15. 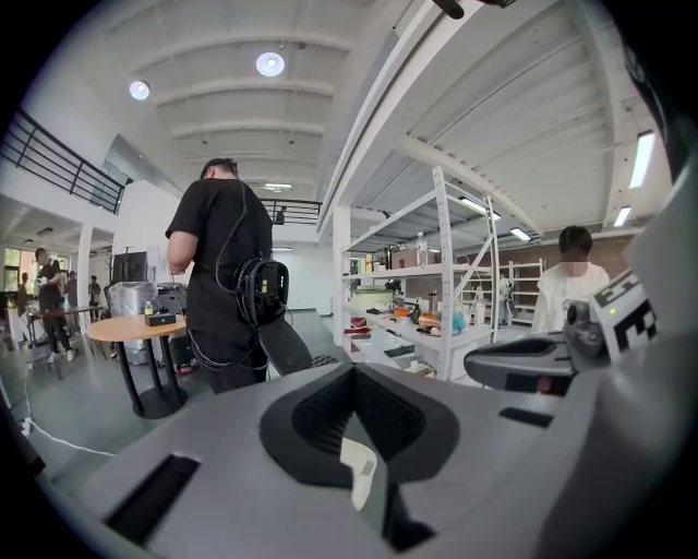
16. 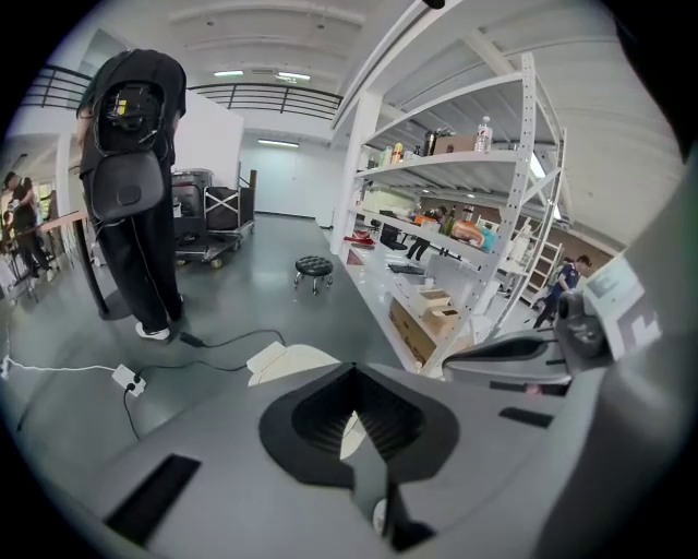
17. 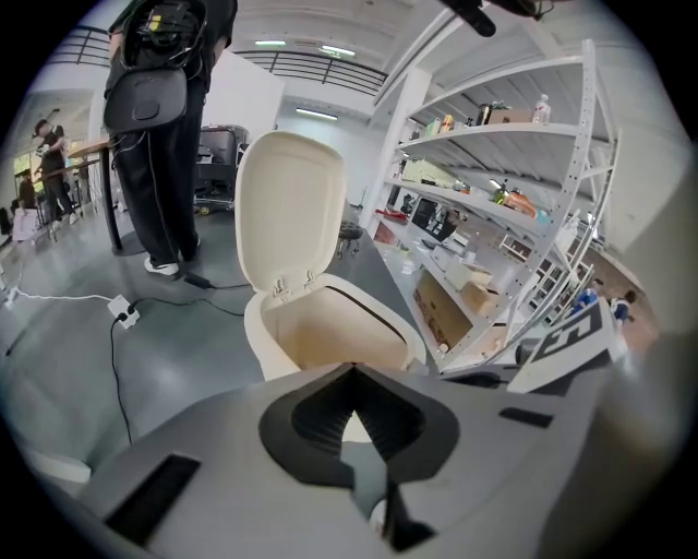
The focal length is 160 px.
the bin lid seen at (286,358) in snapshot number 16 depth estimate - 39 cm.
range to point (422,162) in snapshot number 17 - 107 cm.
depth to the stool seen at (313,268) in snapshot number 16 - 132 cm.
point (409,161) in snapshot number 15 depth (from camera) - 173 cm.
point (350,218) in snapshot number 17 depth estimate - 255 cm.
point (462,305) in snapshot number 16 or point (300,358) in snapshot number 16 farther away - Point (462,305) in snapshot number 16.
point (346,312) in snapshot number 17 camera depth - 35 cm.
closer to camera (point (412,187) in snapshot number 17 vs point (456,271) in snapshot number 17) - Point (456,271) in snapshot number 17.
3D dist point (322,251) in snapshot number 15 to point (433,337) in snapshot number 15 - 532 cm.
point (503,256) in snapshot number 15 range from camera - 418 cm.
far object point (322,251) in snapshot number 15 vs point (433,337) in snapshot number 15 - Point (322,251) in snapshot number 15.
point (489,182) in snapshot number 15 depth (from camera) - 181 cm.
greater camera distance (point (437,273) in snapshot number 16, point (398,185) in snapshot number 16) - Point (398,185) in snapshot number 16.
